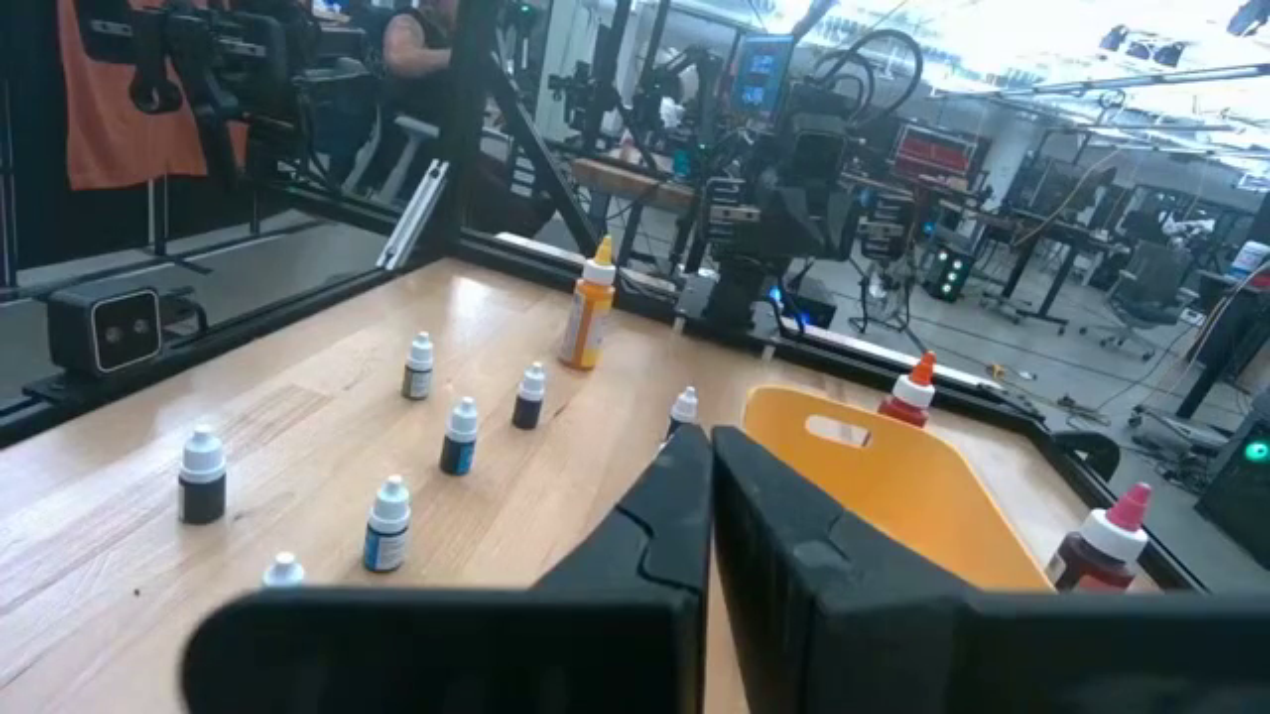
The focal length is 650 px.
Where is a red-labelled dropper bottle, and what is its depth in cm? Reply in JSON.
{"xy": [1092, 564], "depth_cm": 34.5}
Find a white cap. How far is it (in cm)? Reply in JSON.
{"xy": [205, 449], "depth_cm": 28.6}
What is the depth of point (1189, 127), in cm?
360.6
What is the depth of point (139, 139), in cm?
163.3
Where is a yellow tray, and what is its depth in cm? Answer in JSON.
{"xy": [901, 478], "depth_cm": 45.1}
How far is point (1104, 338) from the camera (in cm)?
398.2
